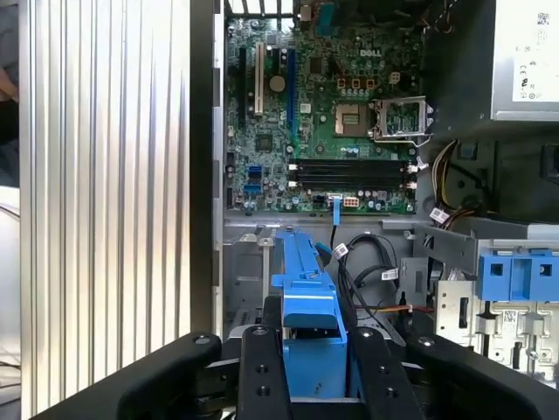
Identify the one closer to the camera: the spot at (208, 48) or the spot at (265, 332).
Answer: The spot at (265, 332).
the blue bracket located at (307, 297) further than 27 centimetres from cam
Answer: No.
Farther one, the spot at (104, 230) or the spot at (502, 339)?
Answer: The spot at (104, 230).
